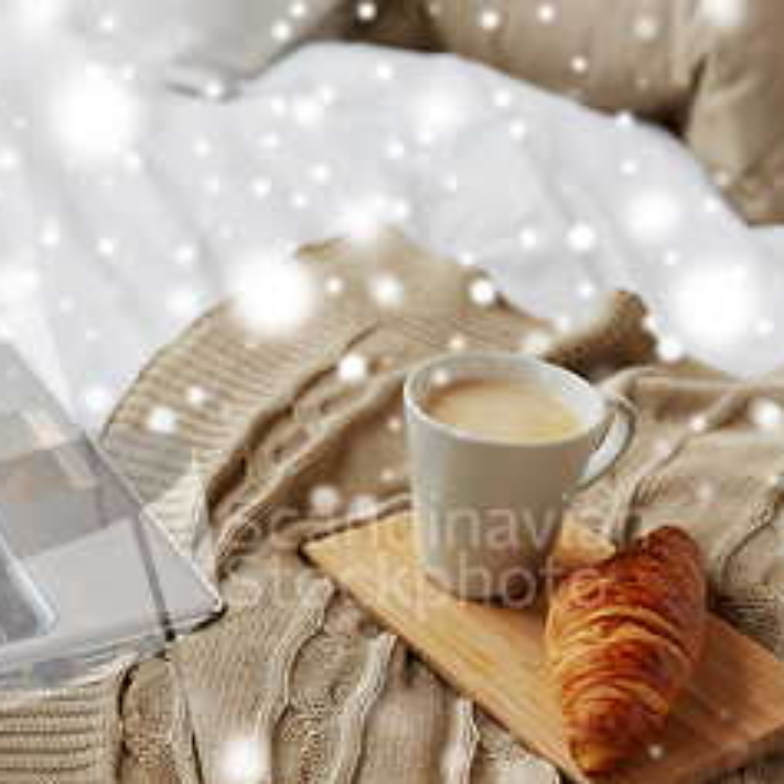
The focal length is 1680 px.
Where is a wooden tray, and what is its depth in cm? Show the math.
Position in the image: (524, 679)
Edge pixels: (305, 554), (782, 745)
Size in the image = √((782 - 305)² + (745 - 554)²) = 514 px
Actual size ≈ 22.7 cm
Depth = focal length · actual size / size in the image = 1680 · 22.7 / 514 = 74.2 cm
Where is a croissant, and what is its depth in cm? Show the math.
Position in the image: (626, 643)
Edge pixels: (583, 769), (669, 527)
Size in the image = √((669 - 583)² + (769 - 527)²) = 257 px
Actual size ≈ 10.7 cm
Depth = focal length · actual size / size in the image = 1680 · 10.7 / 257 = 69.9 cm
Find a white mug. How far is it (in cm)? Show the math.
Position in the image: (501, 478)
Edge pixels: (444, 587), (560, 368)
Size in the image = √((560 - 444)² + (587 - 368)²) = 248 px
Actual size ≈ 11.2 cm
Depth = focal length · actual size / size in the image = 1680 · 11.2 / 248 = 75.9 cm
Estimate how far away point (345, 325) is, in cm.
106.0
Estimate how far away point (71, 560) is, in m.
0.810
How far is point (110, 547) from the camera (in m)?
0.819
